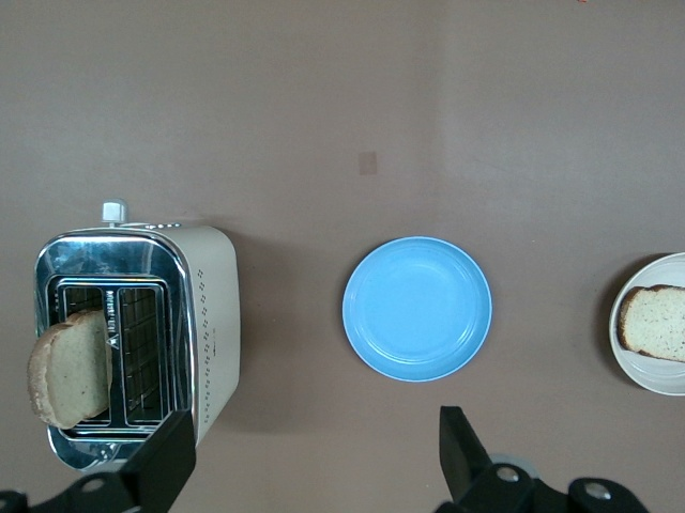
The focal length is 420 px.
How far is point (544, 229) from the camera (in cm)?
55.8
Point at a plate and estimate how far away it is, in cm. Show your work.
Pixel: (417, 301)
Endpoints: (343, 308), (491, 308)
Apparent span = 491 - 343 = 148 px
Physical span ≈ 19.8 cm
Distance from the camera = focal length × physical span / apparent span = 420 × 19.8 / 148 = 56.2 cm
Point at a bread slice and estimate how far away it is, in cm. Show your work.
Pixel: (70, 363)
Endpoints: (67, 319), (73, 427)
Apparent span = √((73 - 67)² + (427 - 319)²) = 108 px
Physical span ≈ 10.0 cm
Distance from the camera = focal length × physical span / apparent span = 420 × 10.0 / 108 = 38.9 cm
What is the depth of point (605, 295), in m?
0.57
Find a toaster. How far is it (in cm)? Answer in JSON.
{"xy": [163, 280], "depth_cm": 38.9}
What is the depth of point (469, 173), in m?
0.55
